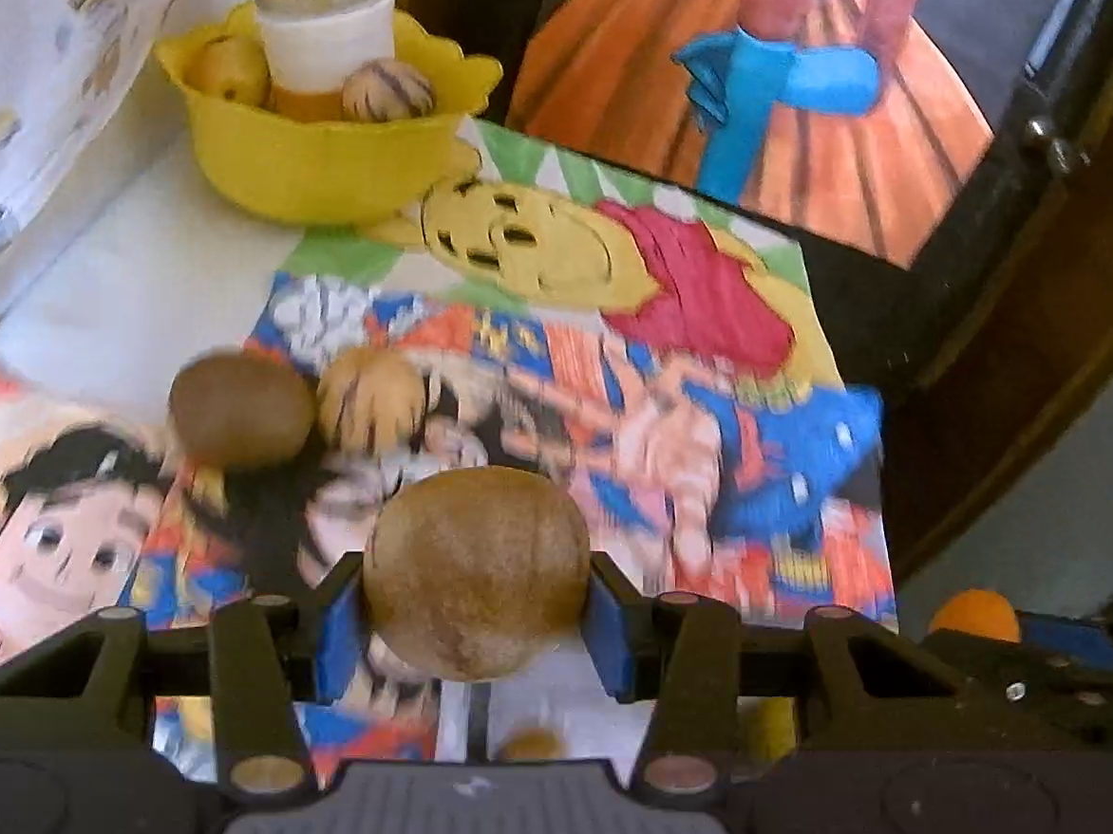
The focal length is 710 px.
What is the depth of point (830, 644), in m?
0.081
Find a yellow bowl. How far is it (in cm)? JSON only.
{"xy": [275, 167], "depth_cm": 37.1}
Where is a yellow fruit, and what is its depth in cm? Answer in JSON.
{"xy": [228, 68], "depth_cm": 37.1}
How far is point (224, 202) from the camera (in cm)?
43.0
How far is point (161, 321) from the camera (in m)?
0.353
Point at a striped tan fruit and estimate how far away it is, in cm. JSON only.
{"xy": [386, 89], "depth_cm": 34.3}
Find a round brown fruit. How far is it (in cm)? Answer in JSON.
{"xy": [476, 561], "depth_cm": 12.6}
